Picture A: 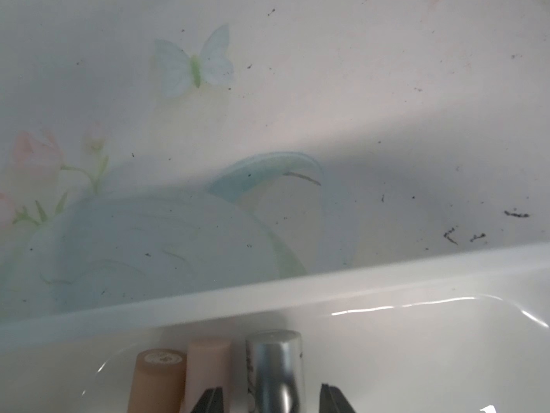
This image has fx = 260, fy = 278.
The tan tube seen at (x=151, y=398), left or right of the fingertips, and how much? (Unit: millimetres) left: 48 mm
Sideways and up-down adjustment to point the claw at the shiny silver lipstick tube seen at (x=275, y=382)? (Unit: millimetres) right: 1 mm, up: 7 mm
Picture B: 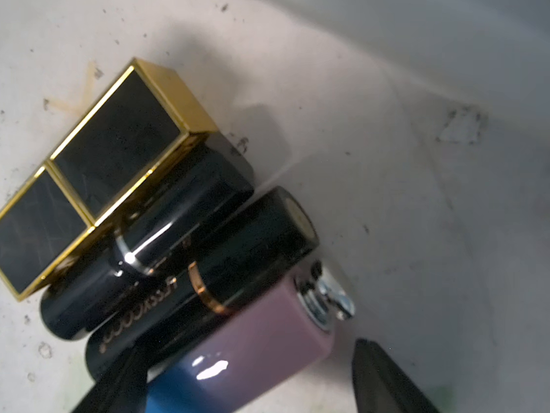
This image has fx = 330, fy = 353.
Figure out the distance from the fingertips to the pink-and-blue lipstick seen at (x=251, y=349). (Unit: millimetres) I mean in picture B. 8 mm
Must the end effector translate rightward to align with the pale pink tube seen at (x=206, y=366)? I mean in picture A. no
